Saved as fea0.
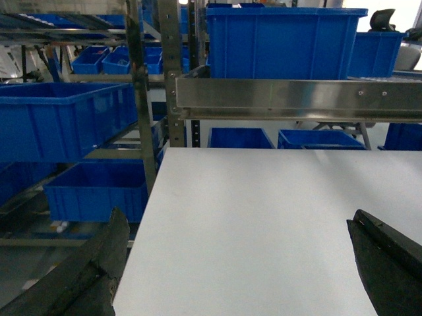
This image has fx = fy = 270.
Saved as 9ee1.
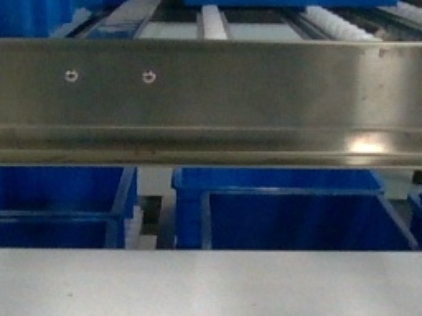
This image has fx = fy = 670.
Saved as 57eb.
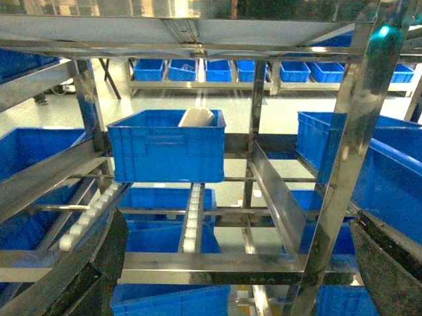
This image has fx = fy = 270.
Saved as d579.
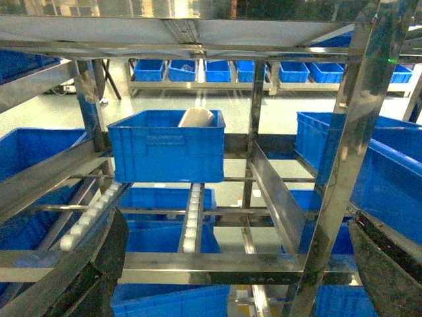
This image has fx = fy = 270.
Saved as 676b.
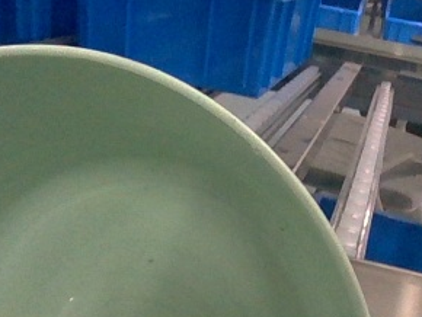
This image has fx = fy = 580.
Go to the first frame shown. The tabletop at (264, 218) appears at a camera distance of 476 mm.
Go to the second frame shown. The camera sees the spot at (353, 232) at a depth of 1249 mm.
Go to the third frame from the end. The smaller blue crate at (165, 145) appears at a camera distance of 732 mm.
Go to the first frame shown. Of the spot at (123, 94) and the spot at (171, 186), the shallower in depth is the spot at (171, 186).
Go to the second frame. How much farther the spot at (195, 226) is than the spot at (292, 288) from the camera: 625 mm.
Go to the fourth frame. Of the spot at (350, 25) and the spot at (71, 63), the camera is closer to the spot at (350, 25).
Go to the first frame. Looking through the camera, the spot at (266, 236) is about 435 mm away.
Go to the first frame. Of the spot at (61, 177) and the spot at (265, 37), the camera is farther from the spot at (61, 177).
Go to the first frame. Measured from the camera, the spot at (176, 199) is 525 mm away.
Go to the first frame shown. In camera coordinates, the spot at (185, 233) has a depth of 441 mm.
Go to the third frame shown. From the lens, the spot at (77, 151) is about 977 mm away.
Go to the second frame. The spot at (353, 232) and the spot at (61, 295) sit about 817 mm from each other.
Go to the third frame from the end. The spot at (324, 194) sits 371 mm from the camera.
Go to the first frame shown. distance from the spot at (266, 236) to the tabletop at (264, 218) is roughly 47 mm
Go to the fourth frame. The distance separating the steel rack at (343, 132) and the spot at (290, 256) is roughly 254 mm.
